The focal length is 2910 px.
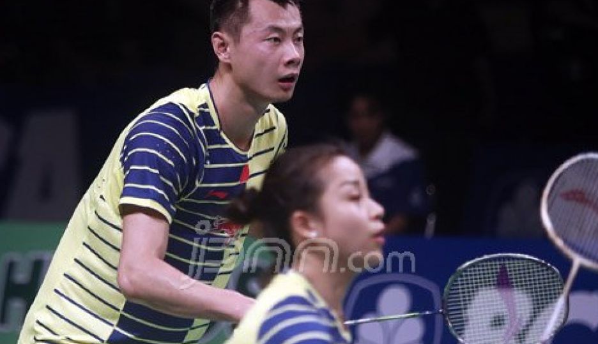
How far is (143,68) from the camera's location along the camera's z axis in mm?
21390

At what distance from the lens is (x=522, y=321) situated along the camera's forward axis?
370 inches

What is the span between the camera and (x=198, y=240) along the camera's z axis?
8664 mm

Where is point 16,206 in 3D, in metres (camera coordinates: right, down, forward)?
(-1.79, 0.22, 18.44)

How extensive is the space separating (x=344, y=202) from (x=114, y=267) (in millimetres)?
1411

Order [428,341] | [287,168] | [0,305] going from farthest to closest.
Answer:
[0,305], [428,341], [287,168]

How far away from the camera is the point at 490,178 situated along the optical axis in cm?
1705

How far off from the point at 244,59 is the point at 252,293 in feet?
19.9

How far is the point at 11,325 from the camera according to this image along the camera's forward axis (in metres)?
16.1

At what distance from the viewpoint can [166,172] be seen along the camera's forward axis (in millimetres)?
8156

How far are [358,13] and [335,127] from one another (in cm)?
498

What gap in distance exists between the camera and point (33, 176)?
60.3ft

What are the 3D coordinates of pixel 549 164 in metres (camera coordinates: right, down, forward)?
(1.44, -0.04, 16.75)

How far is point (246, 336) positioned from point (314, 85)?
37.0ft

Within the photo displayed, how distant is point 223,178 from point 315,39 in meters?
13.7

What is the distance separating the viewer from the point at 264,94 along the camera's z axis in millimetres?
8711

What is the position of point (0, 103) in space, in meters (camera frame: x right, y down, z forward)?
(-1.90, -0.43, 18.44)

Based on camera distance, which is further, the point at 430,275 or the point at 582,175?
the point at 430,275

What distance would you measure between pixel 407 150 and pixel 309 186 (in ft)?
31.8

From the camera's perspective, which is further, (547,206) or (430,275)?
(430,275)

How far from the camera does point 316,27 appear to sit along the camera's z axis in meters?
22.5

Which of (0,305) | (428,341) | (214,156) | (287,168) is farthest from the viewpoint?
(0,305)
